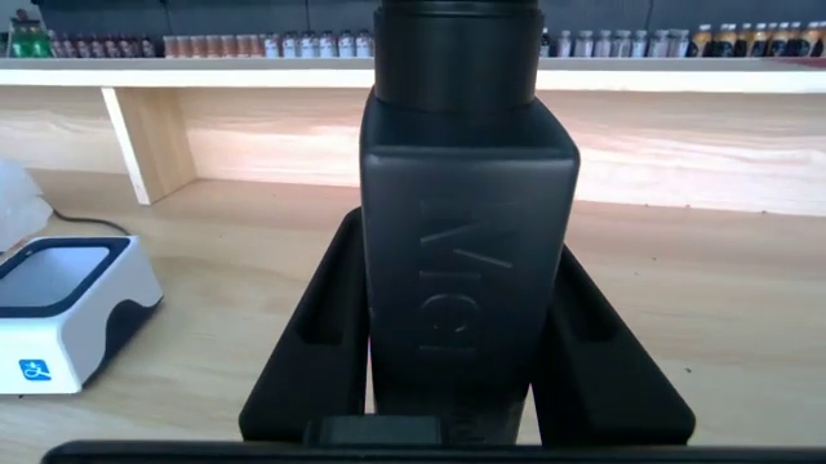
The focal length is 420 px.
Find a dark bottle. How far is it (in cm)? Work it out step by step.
Location: (471, 155)
Edge pixels: (364, 221), (567, 221)
Size in the image = 567 − 364 = 203 px
Physical size ≈ 3.4 cm
Depth = focal length × physical size / size in the image = 420 × 3.4 / 203 = 7.0 cm
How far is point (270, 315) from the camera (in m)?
0.348
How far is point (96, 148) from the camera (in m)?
0.657
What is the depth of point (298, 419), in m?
0.064
